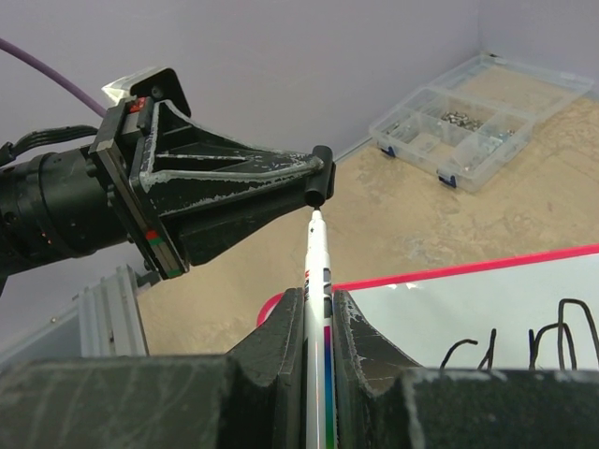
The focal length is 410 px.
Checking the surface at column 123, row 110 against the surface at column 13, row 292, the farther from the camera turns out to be the surface at column 13, row 292.
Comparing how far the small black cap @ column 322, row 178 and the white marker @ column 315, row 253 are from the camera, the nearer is the white marker.
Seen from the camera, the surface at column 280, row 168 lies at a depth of twenty centimetres.
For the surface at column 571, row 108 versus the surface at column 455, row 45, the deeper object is the surface at column 455, row 45.
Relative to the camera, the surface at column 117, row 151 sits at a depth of nineteen centimetres.
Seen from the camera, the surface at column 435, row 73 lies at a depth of seventy-three centimetres.
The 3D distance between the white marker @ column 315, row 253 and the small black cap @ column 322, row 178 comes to six centimetres.
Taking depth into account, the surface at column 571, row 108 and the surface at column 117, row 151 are sixty-one centimetres apart.
